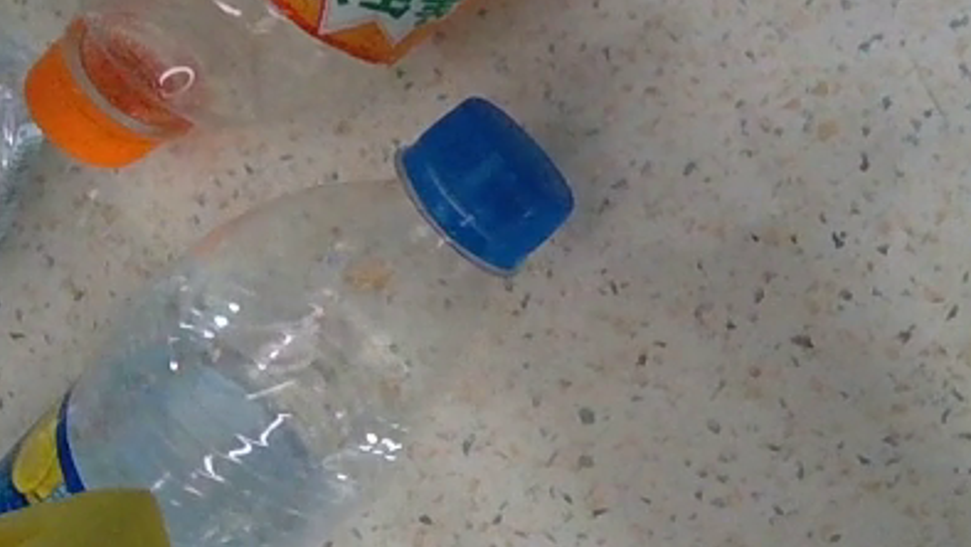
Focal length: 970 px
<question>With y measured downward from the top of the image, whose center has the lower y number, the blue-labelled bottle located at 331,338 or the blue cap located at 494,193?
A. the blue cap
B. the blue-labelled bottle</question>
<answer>A</answer>
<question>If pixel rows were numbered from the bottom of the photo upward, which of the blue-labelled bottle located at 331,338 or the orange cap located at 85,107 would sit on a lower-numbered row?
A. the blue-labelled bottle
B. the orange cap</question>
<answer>A</answer>
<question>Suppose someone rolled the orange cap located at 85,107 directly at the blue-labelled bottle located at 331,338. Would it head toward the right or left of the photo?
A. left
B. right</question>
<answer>B</answer>
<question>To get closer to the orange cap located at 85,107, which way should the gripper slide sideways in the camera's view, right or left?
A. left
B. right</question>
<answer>A</answer>
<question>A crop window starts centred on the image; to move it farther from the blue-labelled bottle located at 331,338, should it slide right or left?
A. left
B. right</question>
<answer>B</answer>
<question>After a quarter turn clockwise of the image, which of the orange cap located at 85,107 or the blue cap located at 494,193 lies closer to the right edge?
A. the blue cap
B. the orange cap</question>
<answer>B</answer>
